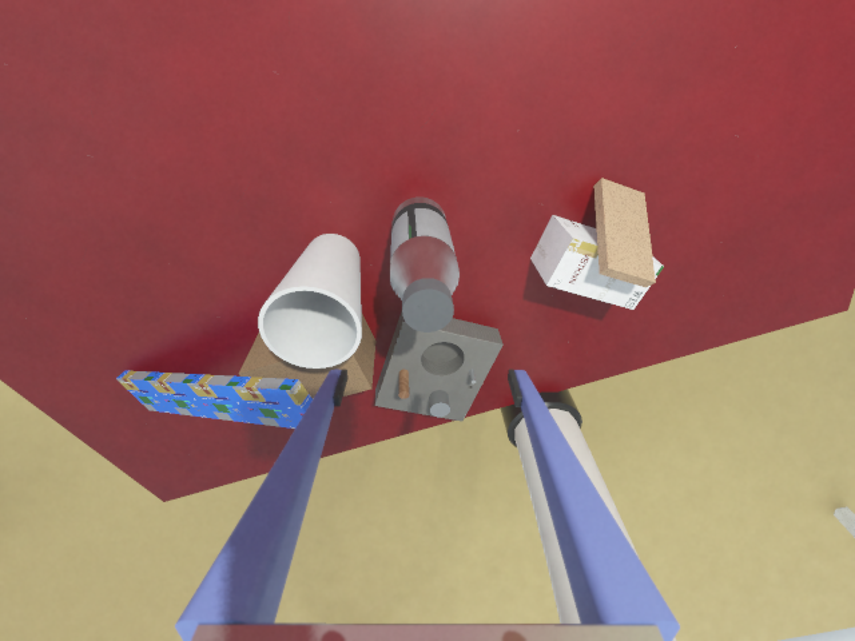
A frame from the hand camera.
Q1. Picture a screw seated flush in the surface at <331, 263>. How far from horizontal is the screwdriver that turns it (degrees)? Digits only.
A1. 5

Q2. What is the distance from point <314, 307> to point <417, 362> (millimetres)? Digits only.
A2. 119

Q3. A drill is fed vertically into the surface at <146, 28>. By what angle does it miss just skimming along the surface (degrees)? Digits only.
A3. 90

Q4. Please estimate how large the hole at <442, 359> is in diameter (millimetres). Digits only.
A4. 43

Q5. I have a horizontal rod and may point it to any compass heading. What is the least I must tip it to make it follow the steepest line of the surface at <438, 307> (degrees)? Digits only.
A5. 0

